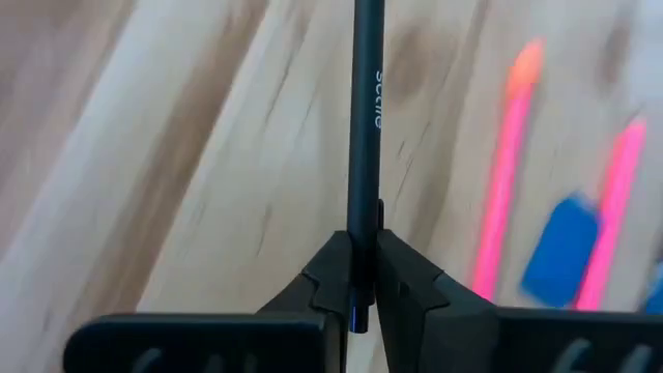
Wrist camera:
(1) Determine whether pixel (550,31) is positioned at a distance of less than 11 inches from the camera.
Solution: Yes
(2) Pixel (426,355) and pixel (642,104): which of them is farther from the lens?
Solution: pixel (642,104)
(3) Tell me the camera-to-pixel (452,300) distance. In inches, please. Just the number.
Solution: 2.5
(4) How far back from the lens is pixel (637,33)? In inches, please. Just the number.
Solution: 7.2
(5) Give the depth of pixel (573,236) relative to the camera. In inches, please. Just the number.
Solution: 6.2
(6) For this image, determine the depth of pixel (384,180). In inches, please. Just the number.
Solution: 5.6
